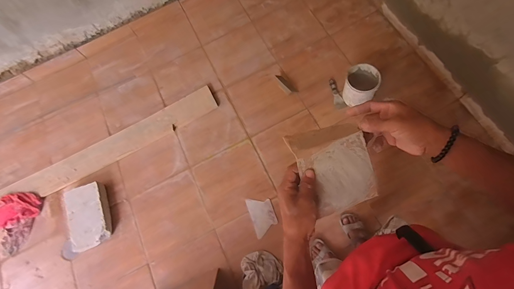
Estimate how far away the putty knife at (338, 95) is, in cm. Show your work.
Edge pixels: (329, 79), (342, 108)
Physical size across the view ≈ 19.7 cm
Size in the image = √((342 - 329)² + (108 - 79)²) = 32 px
Focal length ≈ 260 px
Depth = focal length × physical size / size in the image = 260 × 19.7 / 32 = 160.1 cm
